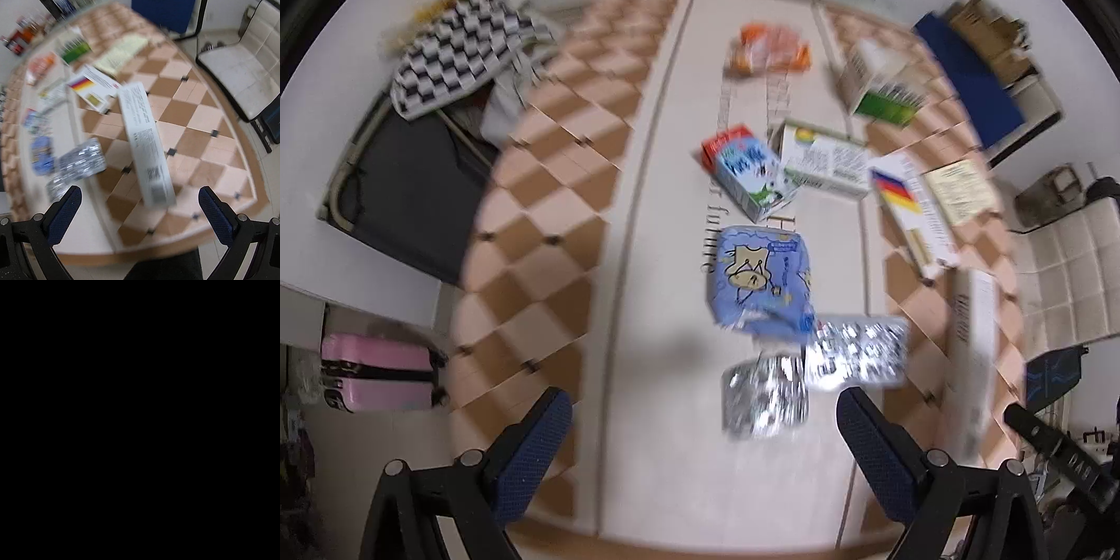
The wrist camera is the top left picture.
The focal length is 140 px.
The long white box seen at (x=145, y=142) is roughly 53 mm across.
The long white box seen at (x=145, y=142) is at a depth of 234 mm.
